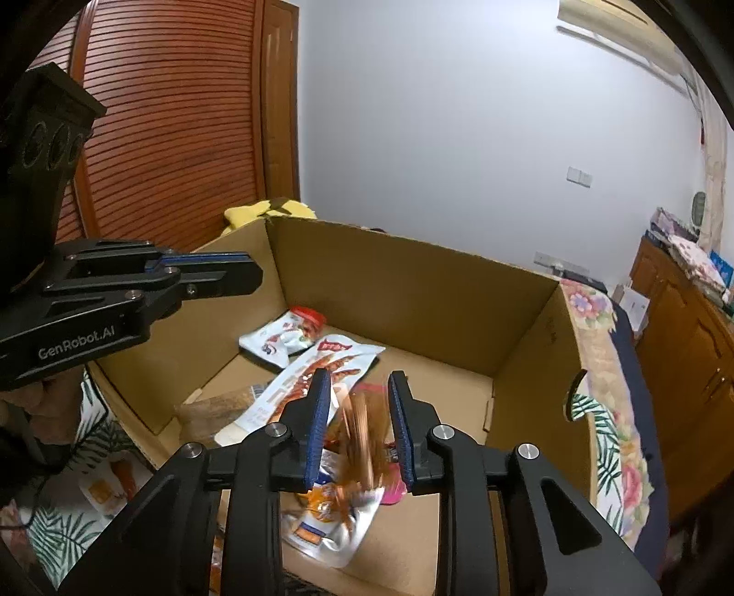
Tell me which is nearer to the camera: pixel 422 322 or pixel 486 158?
pixel 422 322

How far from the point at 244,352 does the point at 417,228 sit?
177.5 centimetres

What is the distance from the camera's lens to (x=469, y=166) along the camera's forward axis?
1.49m

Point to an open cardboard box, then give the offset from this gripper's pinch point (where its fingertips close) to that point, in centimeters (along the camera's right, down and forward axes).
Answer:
(413, 284), offset (4.8, -5.4, 12.7)

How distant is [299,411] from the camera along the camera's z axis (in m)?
0.09

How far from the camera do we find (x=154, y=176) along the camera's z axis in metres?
0.59

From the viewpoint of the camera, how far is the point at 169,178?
645mm

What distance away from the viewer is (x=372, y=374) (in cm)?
27.1

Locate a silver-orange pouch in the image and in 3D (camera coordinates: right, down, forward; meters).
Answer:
(328, 518), at (-0.020, 0.138, 0.143)

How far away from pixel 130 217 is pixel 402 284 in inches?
30.43

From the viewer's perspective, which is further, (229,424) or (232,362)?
(232,362)

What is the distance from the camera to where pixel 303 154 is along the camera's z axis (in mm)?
1909

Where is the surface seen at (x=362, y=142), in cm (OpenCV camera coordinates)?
(1.7, -109.2, 168.5)

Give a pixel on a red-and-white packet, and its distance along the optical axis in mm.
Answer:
(287, 337), 295 mm

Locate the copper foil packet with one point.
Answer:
(363, 436)

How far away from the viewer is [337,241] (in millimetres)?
269

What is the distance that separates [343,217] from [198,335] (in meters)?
1.97

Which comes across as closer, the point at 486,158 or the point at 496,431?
the point at 496,431

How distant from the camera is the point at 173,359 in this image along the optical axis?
211 mm

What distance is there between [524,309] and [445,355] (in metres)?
0.10

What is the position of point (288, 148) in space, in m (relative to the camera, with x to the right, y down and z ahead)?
(-0.513, -1.114, 1.761)
